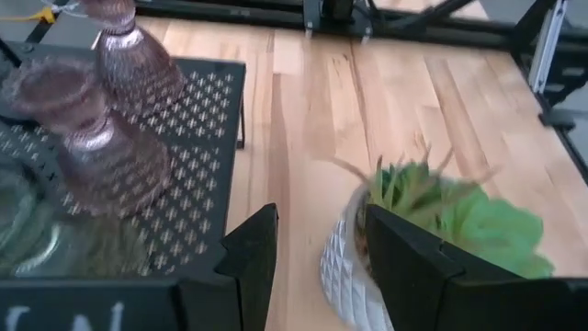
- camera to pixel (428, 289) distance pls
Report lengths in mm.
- Maybe 65 mm.
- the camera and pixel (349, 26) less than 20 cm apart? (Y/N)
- N
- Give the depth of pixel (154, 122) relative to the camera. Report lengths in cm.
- The camera is 24.1 cm from pixel (154, 122).
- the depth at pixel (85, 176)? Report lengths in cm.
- That's 18.3 cm.
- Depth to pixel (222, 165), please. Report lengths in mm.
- It's roughly 229 mm from the lens.
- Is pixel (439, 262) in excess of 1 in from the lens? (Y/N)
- Y
